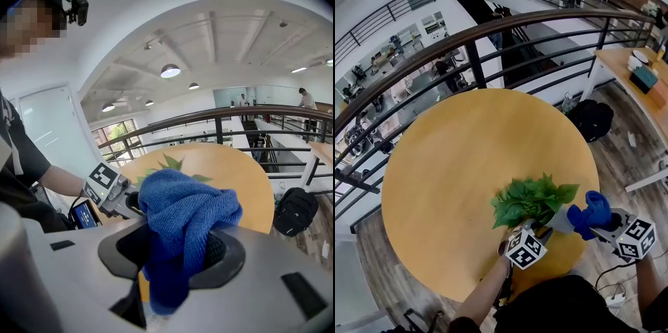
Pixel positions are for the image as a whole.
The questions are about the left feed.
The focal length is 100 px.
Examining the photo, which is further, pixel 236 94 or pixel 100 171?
pixel 236 94

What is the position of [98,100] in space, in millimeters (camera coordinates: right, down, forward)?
(-3241, -3098, 3638)

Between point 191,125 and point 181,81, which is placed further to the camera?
point 191,125

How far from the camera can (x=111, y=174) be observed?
21.8 cm

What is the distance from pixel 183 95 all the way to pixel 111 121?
4.61 metres

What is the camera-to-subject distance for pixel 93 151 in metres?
1.70

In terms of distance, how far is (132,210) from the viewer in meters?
0.22

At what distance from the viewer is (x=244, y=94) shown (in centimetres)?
415.3

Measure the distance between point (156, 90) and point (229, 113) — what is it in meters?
6.51

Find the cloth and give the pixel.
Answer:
[181, 215]

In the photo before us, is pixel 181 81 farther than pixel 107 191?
Yes

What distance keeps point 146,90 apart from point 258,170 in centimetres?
722.0

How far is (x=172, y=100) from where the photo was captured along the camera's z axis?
5827 mm

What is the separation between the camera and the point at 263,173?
1.054ft

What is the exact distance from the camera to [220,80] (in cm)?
412.6

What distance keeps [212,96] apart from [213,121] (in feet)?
5.30

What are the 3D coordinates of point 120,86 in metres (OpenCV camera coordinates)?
(-2.341, -3.970, 3.906)

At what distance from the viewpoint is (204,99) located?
16.934ft
